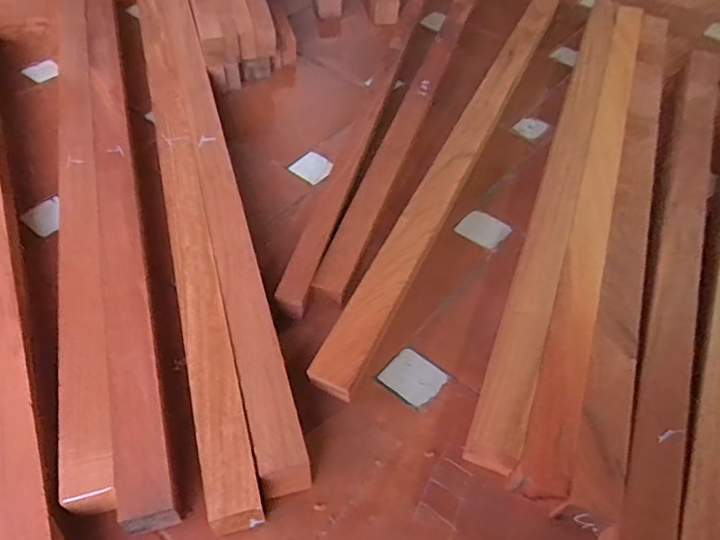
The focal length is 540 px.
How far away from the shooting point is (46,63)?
3.555 ft

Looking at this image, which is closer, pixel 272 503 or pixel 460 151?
pixel 272 503

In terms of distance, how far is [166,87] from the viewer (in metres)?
0.980

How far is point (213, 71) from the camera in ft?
3.416

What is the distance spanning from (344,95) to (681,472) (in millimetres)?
841

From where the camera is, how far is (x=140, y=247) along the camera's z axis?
2.414 feet

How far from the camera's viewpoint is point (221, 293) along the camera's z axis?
2.279 feet

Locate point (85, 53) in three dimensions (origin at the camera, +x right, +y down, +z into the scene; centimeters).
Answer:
(-52.2, -40.9, 103.3)

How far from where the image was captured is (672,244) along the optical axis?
31.92 inches

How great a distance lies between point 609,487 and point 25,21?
1414mm

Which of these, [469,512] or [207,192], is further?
[207,192]

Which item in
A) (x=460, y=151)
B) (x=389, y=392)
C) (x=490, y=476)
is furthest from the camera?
(x=460, y=151)

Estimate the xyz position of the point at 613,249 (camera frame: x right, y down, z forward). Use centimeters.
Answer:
(36.2, -2.7, 79.4)

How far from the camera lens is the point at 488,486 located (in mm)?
609

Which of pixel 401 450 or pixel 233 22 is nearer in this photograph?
pixel 401 450

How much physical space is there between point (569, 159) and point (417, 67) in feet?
1.211

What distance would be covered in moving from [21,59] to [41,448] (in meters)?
0.907

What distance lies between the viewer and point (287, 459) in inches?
22.17

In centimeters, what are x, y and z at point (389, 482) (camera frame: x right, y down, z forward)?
(3.3, 24.5, 60.4)

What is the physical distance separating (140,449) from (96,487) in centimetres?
5.5

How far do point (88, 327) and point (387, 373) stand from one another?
378mm

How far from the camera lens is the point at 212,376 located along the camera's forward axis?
61.2 cm

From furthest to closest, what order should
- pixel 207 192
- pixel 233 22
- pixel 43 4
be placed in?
pixel 43 4 > pixel 233 22 > pixel 207 192
